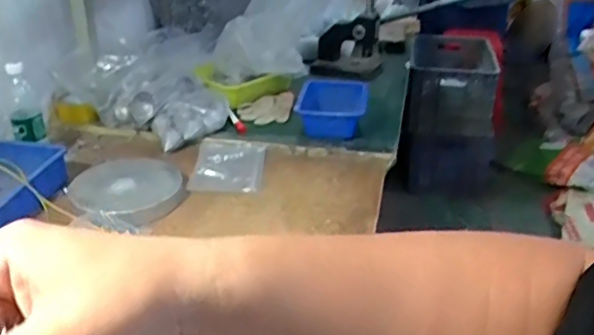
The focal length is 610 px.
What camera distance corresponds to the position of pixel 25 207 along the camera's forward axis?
1.03 metres

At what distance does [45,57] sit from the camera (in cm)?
135.7

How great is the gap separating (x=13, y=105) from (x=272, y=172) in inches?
21.26

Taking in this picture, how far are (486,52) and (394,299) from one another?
1.97 metres

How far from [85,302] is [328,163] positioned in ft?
3.40

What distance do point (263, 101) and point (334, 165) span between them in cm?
34.5

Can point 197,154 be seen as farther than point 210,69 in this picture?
No

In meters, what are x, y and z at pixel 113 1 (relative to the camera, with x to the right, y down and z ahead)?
(-0.471, -0.426, 1.562)

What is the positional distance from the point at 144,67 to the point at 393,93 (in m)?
0.59

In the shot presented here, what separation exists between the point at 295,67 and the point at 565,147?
1191mm

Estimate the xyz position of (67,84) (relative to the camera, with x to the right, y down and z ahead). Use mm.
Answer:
(-525, -191, 1394)

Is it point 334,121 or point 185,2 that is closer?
point 334,121

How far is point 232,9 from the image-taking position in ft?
5.95

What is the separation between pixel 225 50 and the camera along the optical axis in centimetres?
143.1

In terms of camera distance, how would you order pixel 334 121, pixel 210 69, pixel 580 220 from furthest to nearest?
pixel 580 220
pixel 210 69
pixel 334 121

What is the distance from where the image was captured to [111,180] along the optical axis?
1187mm

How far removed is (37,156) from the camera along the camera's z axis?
119.3cm

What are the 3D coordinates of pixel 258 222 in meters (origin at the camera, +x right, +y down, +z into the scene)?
(-0.071, 0.102, 1.127)

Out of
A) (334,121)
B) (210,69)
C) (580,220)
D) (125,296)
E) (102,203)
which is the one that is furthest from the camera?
(580,220)

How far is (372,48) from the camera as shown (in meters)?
1.66

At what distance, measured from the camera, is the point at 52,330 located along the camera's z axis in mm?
224

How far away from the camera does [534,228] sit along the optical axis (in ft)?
8.81

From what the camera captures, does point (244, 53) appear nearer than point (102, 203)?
No
